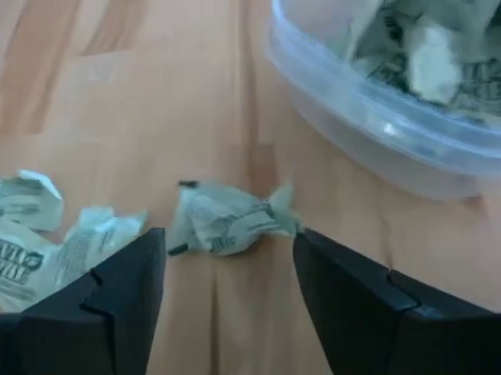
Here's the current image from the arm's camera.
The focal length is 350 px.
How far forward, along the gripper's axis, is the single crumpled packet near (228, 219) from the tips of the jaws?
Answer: Close to 0.2 inches.
